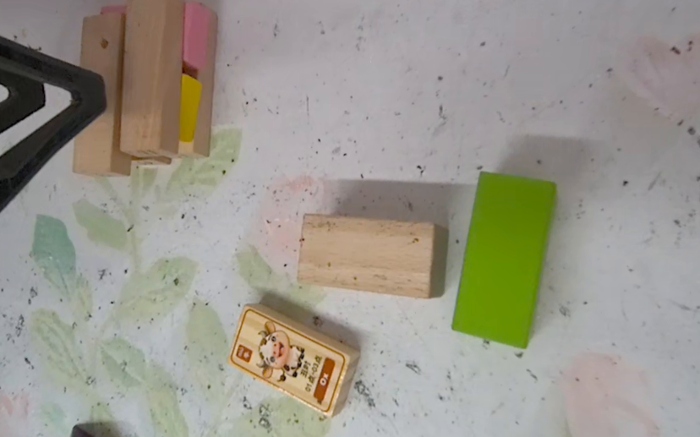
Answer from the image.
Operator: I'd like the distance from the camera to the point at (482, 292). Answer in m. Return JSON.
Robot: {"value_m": 0.222}
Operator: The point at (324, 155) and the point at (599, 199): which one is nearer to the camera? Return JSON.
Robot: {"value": "point at (599, 199)"}
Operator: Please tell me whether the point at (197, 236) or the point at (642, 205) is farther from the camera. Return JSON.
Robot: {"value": "point at (197, 236)"}
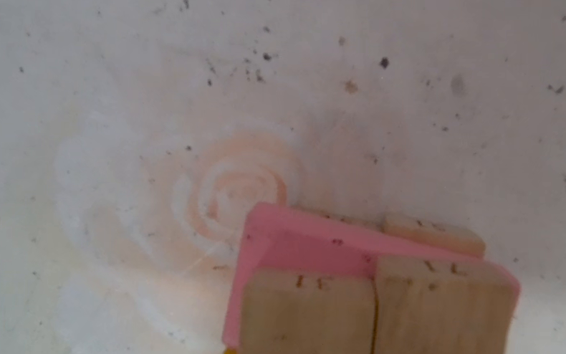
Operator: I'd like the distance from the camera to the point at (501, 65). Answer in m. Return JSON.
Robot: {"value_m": 0.118}
